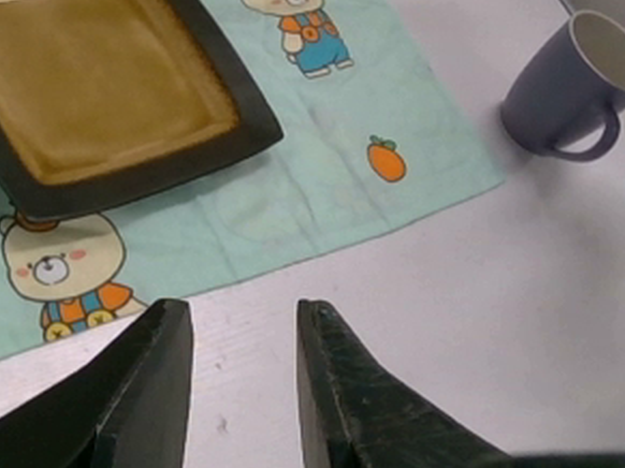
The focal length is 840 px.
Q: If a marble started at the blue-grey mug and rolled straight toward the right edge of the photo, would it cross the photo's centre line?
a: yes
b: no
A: b
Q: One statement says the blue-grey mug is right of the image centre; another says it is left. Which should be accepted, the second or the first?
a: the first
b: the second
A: a
